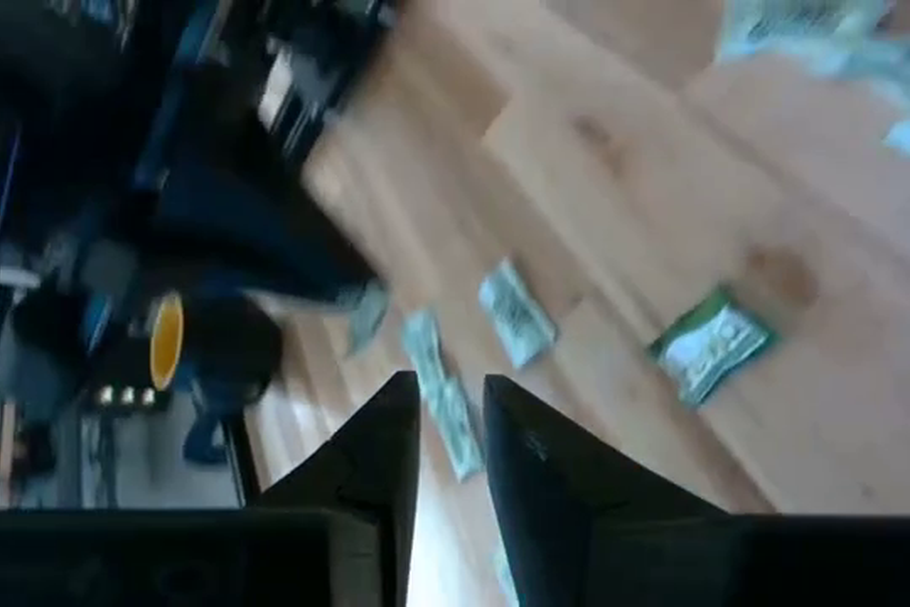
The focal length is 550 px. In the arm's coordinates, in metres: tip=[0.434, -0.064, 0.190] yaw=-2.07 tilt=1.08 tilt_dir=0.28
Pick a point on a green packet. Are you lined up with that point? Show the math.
Green packet: pixel (713, 339)
Where the gripper would land if lowered straight down: (801, 444)
Offset right in the picture ~ -0.021 m
Offset up in the picture ~ 0.045 m
Picture right, in the arm's axes = (cos(yaw), sin(yaw)) = (cos(-2.07), sin(-2.07)) = (-0.479, -0.878)
Picture up, in the arm's axes = (-sin(yaw), cos(yaw)) = (0.878, -0.479)
Move = offset right * picture right + offset up * picture up = -0.021 * (-0.479, -0.878) + 0.045 * (0.878, -0.479) = (0.050, -0.003) m
Target = tip + move = (0.434, -0.064) + (0.050, -0.003) = (0.484, -0.067) m
Length of the move = sqrt(0.050**2 + (-0.003)**2) = 0.050 m
Lined up (within 0.02 m)? 0.050 >= 0.02, so no
